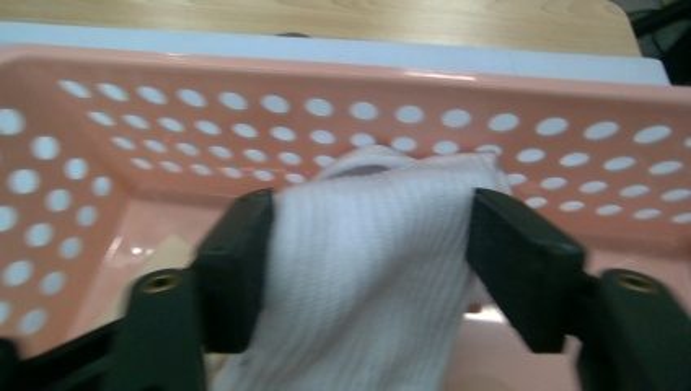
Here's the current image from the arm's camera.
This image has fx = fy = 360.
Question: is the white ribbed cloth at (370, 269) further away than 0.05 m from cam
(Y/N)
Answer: Y

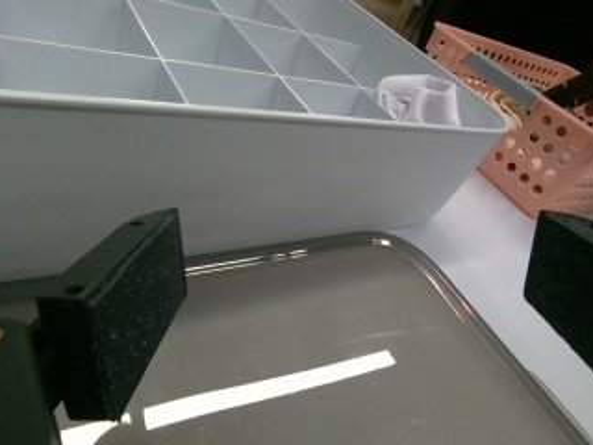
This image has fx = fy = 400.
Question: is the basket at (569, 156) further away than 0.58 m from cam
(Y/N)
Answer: N

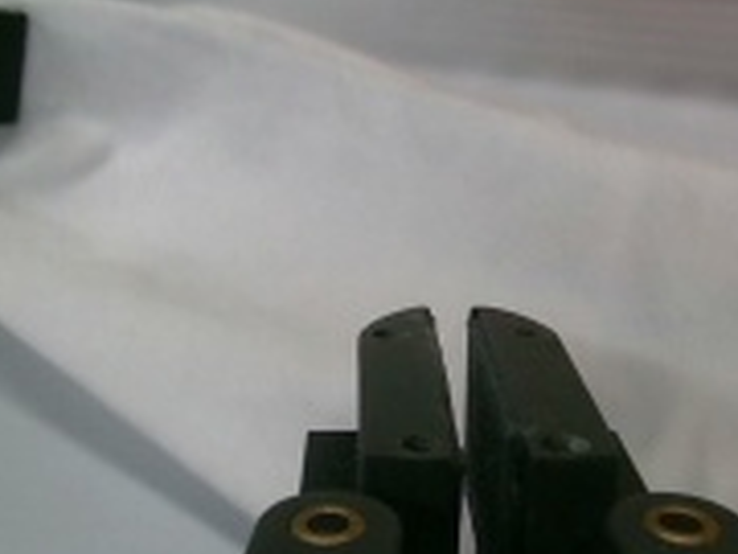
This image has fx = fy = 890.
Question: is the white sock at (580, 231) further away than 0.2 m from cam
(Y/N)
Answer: N

